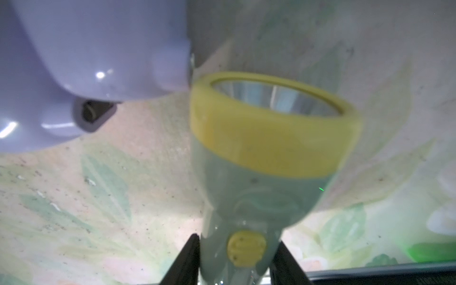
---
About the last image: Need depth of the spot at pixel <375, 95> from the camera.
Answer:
6.6 centimeters
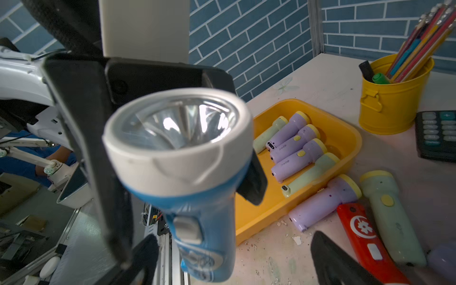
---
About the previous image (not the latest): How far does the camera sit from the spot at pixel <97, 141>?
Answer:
8.3 centimeters
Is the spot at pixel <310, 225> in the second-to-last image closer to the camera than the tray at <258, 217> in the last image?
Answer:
yep
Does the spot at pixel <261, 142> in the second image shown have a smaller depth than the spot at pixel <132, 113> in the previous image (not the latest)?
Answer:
nope
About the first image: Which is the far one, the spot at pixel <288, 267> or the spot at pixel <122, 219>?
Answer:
the spot at pixel <122, 219>
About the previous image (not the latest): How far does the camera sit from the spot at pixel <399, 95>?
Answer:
6.6 centimeters
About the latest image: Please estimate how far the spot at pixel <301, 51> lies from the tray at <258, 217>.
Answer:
72.1 centimeters
